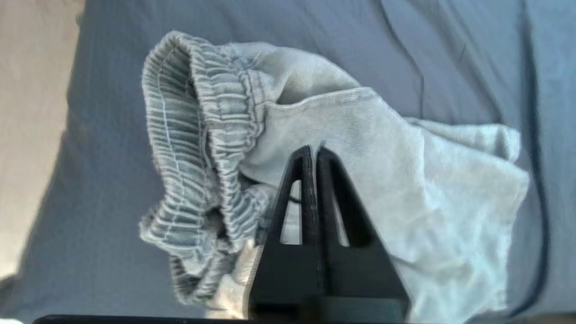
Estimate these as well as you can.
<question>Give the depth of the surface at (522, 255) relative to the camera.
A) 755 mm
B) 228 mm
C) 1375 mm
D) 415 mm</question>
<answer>D)</answer>
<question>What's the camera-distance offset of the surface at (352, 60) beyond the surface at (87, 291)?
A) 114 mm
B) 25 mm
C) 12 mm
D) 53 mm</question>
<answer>A)</answer>
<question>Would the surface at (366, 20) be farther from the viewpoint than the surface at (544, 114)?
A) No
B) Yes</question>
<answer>A)</answer>
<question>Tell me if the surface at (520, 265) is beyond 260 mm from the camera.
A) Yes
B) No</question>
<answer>A)</answer>
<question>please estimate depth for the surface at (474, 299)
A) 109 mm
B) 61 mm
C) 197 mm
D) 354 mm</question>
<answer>D)</answer>
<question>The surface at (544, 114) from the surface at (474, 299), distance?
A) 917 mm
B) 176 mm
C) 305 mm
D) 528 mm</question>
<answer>C)</answer>
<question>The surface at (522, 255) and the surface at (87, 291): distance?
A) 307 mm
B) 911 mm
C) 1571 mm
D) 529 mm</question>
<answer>D)</answer>
